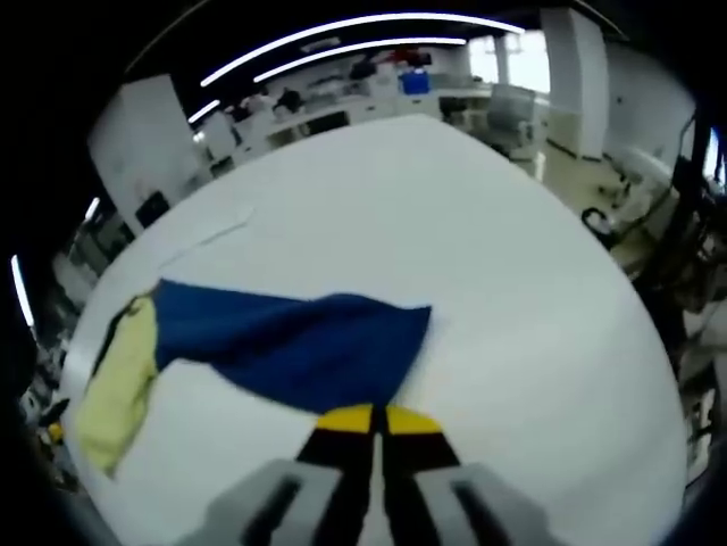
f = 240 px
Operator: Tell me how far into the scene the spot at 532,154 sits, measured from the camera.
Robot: It's 224.7 centimetres away.
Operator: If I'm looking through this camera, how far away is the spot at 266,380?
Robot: Approximately 14.8 centimetres.
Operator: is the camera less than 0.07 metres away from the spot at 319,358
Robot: no
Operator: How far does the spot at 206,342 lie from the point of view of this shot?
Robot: Depth: 17.2 centimetres.
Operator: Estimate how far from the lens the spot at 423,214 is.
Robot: Maybe 25.1 centimetres.
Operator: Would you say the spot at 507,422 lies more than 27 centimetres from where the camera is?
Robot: no
